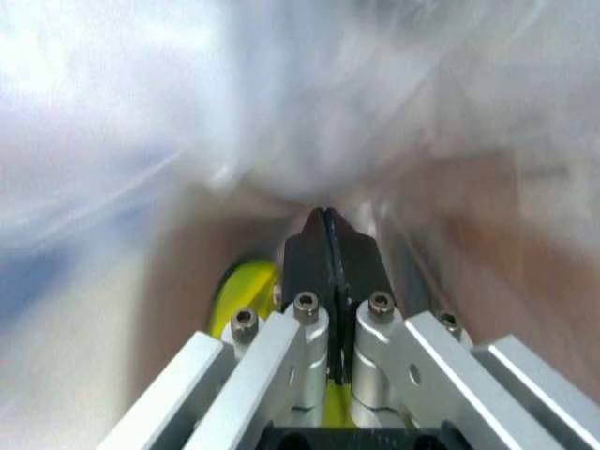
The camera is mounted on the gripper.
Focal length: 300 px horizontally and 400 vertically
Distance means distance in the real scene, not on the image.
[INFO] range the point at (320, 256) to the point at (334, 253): 0.005 m.
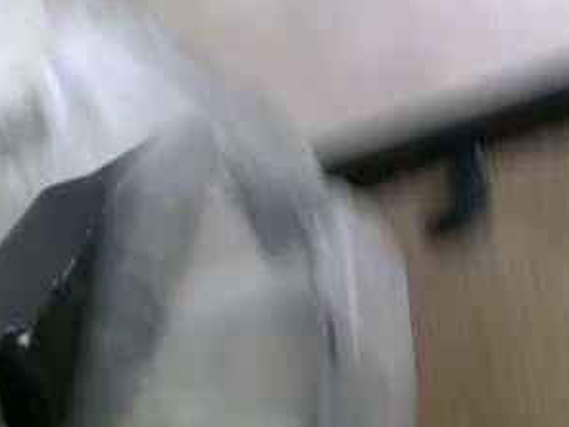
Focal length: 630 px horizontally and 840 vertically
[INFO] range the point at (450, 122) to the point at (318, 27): 0.120 m.
